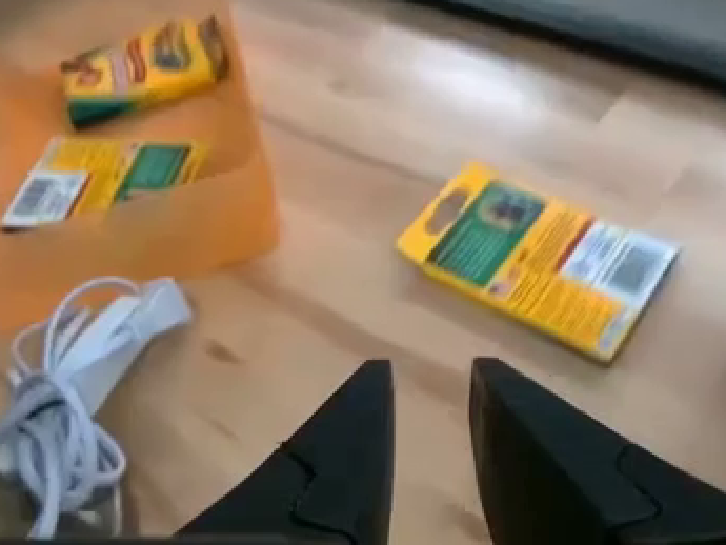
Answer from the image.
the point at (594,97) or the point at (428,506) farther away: The point at (594,97)
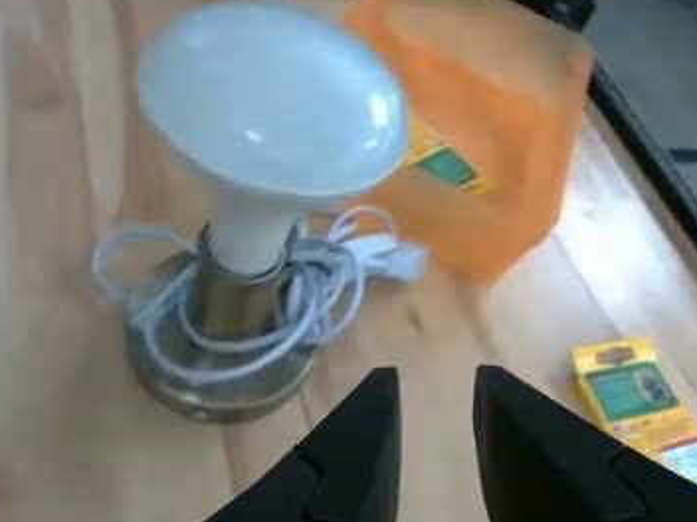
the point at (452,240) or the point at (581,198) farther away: The point at (581,198)
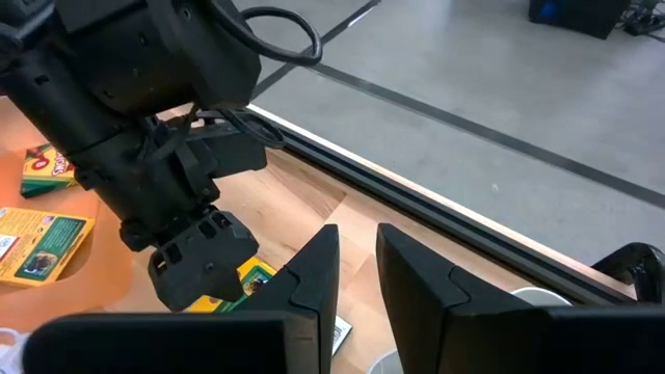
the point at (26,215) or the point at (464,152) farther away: The point at (464,152)
